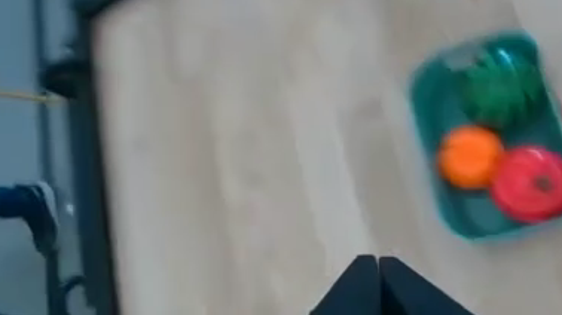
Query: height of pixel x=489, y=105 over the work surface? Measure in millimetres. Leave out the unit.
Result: 45
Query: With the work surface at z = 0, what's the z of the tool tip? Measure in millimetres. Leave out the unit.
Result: 297
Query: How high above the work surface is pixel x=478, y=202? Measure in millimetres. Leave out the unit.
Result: 16
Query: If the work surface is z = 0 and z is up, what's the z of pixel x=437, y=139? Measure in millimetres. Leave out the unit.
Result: 20
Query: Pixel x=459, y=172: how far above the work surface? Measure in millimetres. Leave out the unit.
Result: 31
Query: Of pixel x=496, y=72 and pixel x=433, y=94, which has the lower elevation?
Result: pixel x=433, y=94
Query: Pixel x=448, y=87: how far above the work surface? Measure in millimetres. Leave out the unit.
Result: 32
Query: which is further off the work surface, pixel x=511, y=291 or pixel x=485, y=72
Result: pixel x=485, y=72
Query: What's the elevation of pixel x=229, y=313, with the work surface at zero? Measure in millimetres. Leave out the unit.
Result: 0
